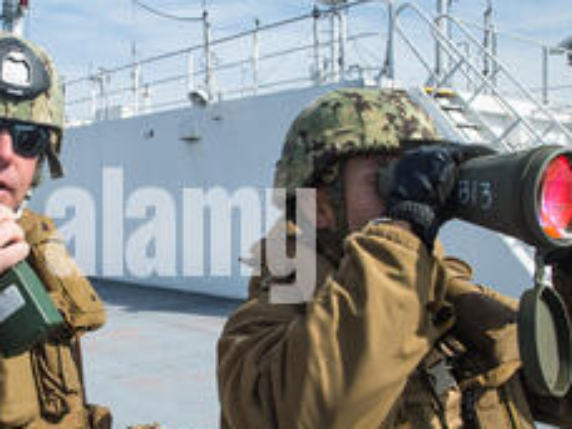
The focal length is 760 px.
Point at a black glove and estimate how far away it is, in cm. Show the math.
Location: (422, 189)
Edges: (412, 229), (435, 146)
Size in pixels = √((435 - 412)² + (229 - 146)²) = 86 px
Physical size ≈ 11.1 cm
Depth = focal length × physical size / size in pixels = 760 × 11.1 / 86 = 98.1 cm
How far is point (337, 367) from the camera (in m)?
0.91
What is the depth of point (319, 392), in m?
0.90
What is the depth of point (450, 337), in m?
1.27
